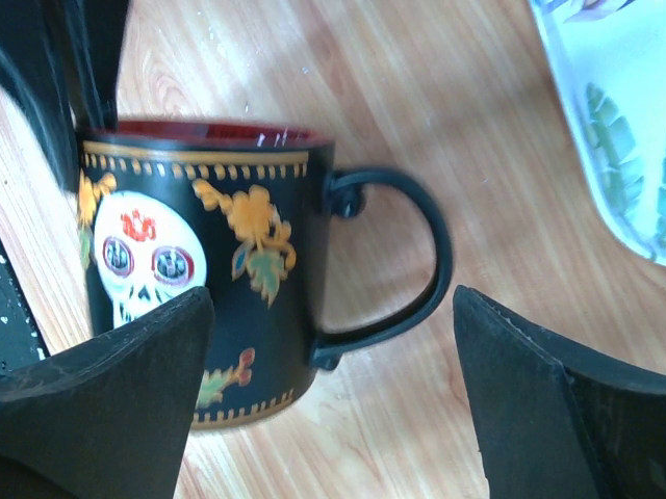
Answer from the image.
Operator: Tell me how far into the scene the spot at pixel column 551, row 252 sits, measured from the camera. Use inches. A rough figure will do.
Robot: approximately 9 inches
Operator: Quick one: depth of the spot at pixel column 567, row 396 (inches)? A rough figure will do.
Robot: approximately 3 inches
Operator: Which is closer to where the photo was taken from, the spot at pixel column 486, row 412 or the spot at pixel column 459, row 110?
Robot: the spot at pixel column 486, row 412
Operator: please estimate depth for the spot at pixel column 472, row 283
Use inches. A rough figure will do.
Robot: approximately 9 inches
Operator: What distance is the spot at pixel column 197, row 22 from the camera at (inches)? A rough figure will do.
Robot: approximately 10 inches
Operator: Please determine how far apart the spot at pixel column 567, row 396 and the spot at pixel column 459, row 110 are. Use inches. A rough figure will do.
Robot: approximately 7 inches
